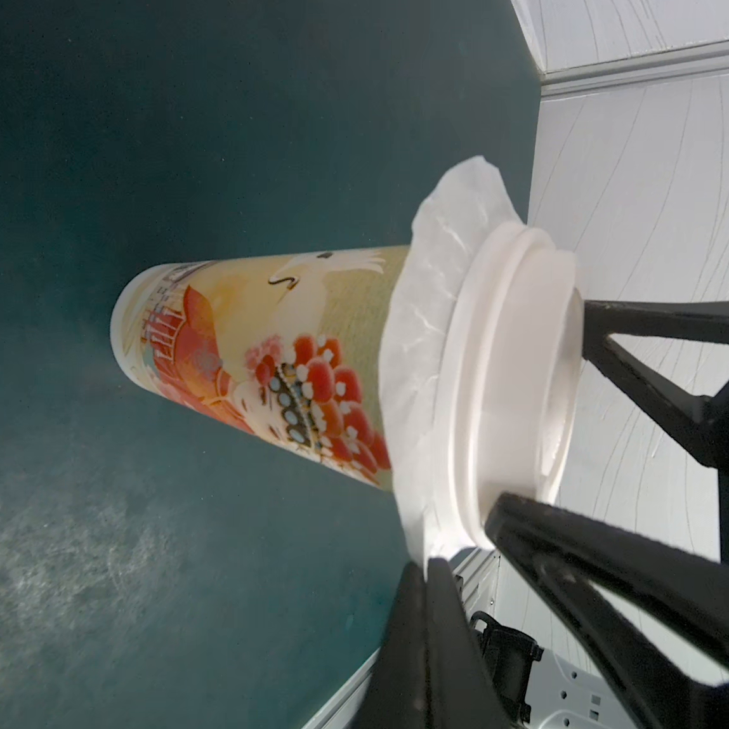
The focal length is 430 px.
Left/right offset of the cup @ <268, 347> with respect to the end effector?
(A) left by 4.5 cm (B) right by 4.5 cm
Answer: (A)
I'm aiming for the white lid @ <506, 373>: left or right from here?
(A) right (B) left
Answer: (A)
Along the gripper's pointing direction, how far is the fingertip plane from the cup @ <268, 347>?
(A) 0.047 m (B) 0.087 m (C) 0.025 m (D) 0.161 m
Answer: (A)
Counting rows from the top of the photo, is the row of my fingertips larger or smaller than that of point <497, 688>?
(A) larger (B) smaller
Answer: (B)
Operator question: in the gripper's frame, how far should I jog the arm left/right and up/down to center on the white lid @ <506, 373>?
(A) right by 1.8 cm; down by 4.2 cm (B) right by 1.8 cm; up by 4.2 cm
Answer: (B)
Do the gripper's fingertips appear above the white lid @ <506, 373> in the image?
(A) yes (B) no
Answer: (B)
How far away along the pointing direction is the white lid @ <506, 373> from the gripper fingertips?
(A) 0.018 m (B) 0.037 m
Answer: (A)
